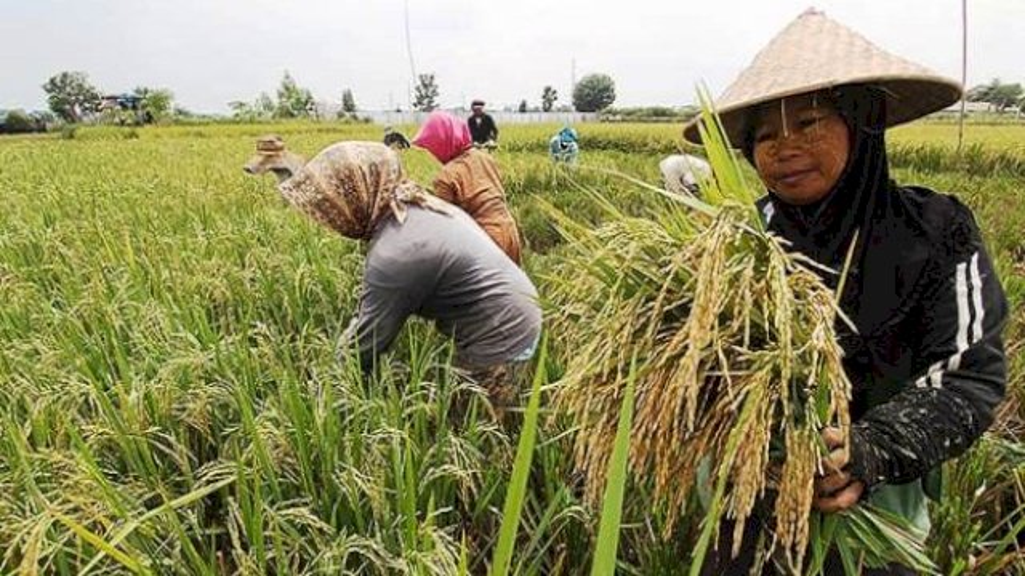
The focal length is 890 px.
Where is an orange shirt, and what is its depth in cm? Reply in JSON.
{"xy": [479, 197], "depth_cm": 353.2}
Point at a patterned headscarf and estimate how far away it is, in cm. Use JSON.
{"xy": [356, 189], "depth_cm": 227.4}
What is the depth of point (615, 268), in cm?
118.9
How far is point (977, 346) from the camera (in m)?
1.266
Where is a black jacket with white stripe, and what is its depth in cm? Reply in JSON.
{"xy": [916, 333], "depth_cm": 134.6}
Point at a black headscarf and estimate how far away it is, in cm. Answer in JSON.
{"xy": [875, 229], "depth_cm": 137.9}
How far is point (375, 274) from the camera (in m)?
2.193
